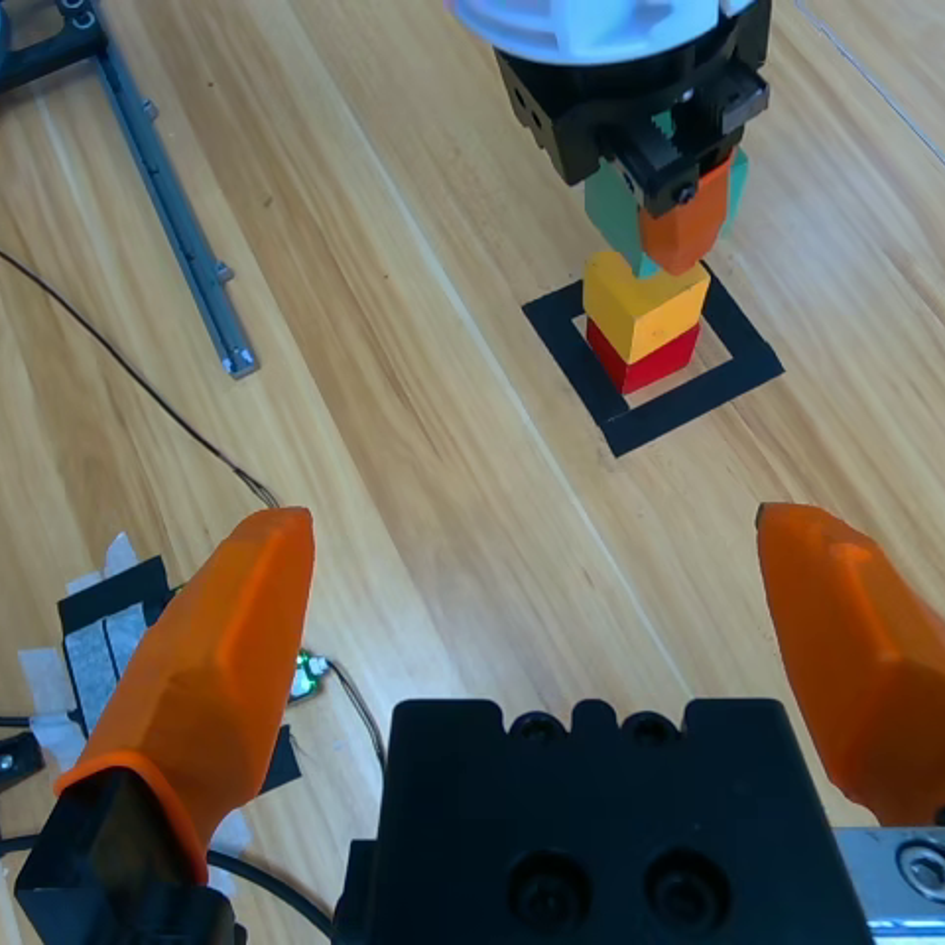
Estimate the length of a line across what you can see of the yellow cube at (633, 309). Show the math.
True span ≈ 5.3 cm
Endpoints: (584, 302), (697, 320)
Span in pixels = √((697 - 584)² + (320 - 302)²) = 114 px
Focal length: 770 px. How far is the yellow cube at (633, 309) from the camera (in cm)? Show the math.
Distance = focal length × true span / span in pixels = 770 × 5.3 / 114 = 35.8 cm
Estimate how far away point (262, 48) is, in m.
0.494
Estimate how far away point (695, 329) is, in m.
0.373
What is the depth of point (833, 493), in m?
0.382
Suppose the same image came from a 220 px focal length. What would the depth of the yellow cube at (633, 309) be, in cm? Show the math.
Distance = focal length × true span / span in pixels = 220 × 5.3 / 114 = 10.2 cm
